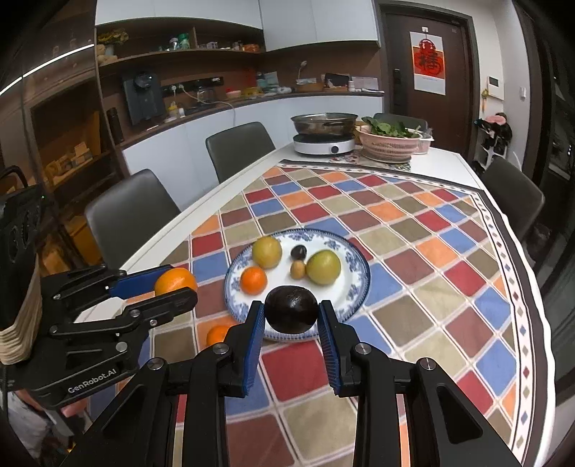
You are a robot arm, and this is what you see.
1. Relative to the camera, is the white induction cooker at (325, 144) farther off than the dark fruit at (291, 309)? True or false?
true
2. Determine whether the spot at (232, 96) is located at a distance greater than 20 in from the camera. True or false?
true
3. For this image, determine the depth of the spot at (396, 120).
1050 mm
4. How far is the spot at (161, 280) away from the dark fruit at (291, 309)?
99 mm
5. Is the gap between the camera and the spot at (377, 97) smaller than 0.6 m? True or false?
false
